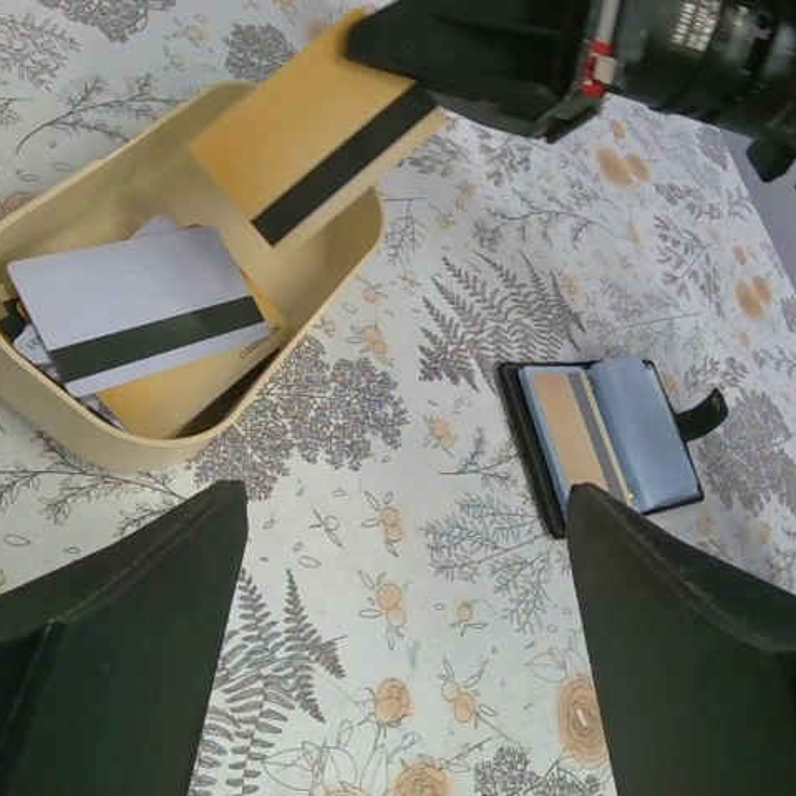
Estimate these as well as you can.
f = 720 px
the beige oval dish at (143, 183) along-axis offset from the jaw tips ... 19cm.
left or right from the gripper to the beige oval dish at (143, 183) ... Left.
